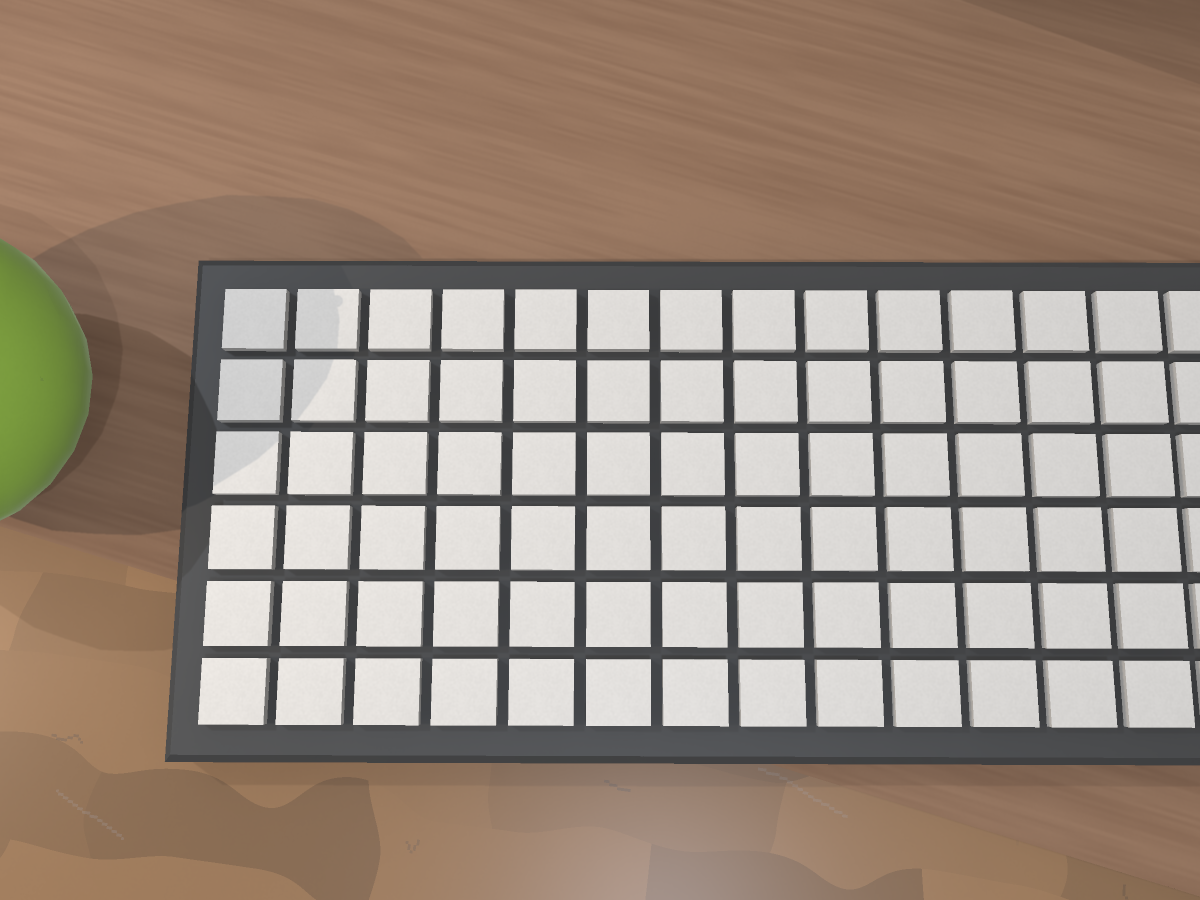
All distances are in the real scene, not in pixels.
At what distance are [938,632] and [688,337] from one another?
97 millimetres

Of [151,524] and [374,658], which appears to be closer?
[374,658]

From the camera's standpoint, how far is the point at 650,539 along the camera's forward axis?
273 mm

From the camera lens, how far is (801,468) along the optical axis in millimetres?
276

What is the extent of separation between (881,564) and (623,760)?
0.08m

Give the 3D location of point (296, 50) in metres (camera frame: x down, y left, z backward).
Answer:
(-0.116, 0.088, -0.311)

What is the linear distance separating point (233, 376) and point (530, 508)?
0.08 m

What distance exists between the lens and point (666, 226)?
302 mm

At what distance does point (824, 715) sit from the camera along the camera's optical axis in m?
0.26

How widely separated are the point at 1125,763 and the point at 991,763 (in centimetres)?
3.3

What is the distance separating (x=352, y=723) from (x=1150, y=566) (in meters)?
0.20

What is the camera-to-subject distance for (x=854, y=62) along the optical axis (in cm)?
31.0

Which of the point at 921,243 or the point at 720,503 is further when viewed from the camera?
the point at 921,243

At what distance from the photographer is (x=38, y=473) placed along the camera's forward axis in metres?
0.26

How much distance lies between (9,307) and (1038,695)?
260mm

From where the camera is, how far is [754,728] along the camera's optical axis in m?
0.27

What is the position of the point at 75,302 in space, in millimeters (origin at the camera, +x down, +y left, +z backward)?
(-41, 146, -298)

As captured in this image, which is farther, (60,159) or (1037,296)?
(60,159)

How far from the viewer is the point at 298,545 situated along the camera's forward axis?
27.0 centimetres

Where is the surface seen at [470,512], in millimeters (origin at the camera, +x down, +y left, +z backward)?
(16, 33, -271)

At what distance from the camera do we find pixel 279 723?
0.26 meters
